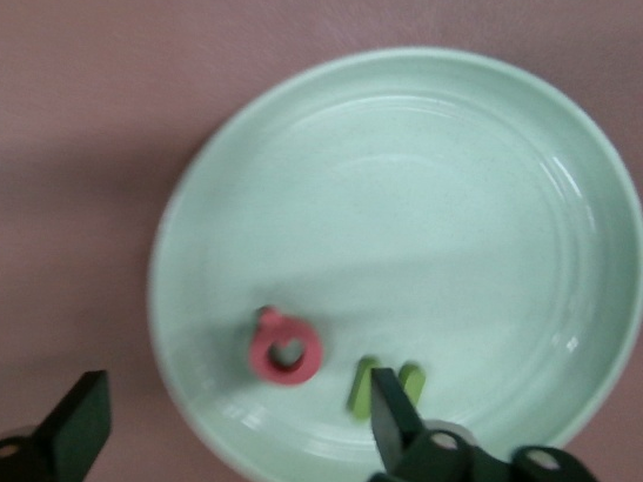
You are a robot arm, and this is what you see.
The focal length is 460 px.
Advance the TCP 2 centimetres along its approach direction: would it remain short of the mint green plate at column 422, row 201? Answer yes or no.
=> Yes
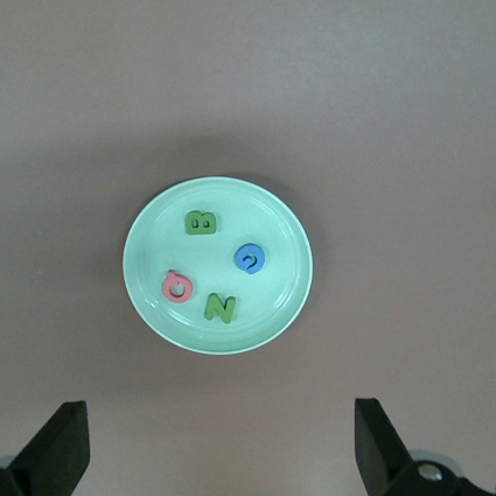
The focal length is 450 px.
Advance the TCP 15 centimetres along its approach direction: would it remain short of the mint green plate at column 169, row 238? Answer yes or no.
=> Yes
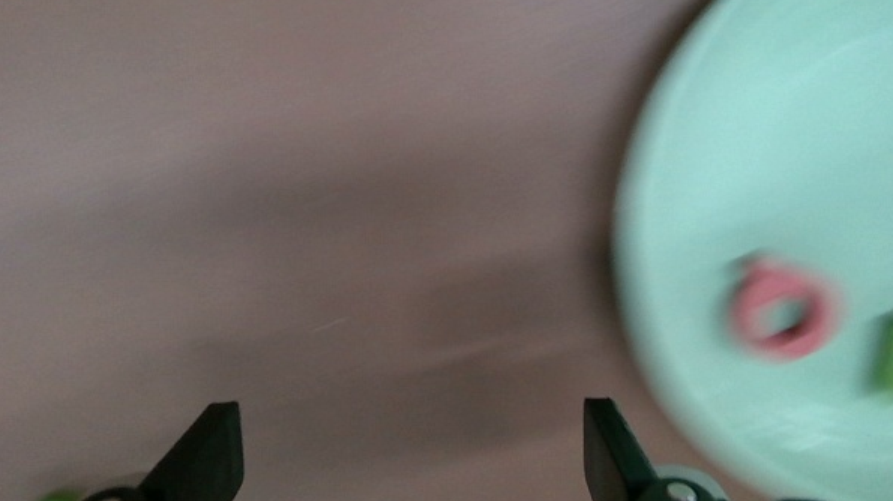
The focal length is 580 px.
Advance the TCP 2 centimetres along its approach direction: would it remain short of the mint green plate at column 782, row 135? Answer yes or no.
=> Yes
